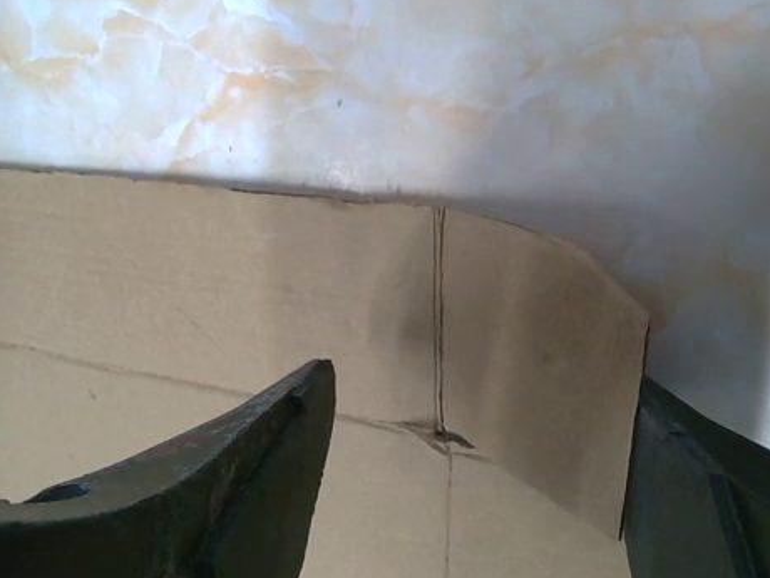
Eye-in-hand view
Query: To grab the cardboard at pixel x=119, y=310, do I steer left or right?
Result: The answer is left.
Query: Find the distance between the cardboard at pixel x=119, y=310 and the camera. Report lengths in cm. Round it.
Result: Around 19 centimetres.
